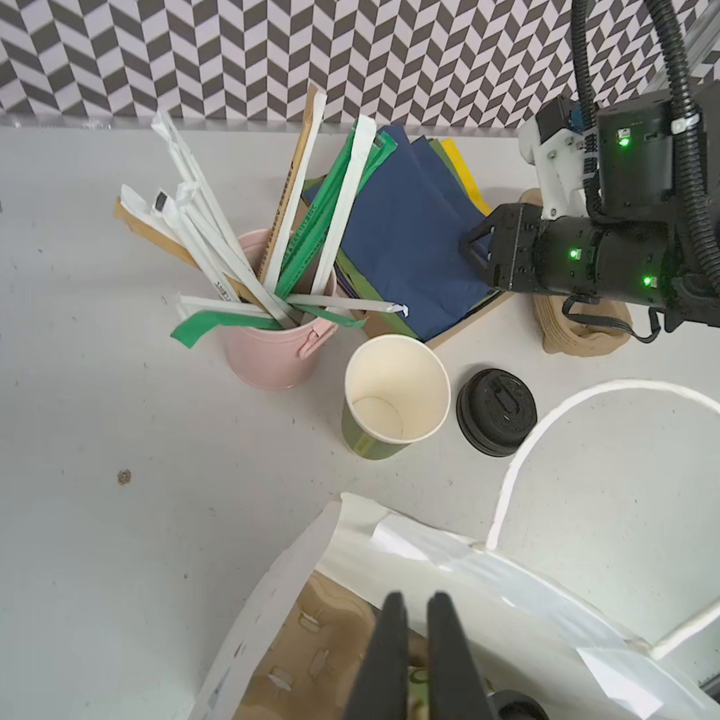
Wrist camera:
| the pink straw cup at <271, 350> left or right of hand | left |
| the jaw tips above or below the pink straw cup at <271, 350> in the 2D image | below |
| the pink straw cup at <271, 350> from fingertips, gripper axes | left 10.8 cm, down 8.9 cm, forward 28.5 cm |
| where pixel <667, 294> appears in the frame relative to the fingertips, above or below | above |
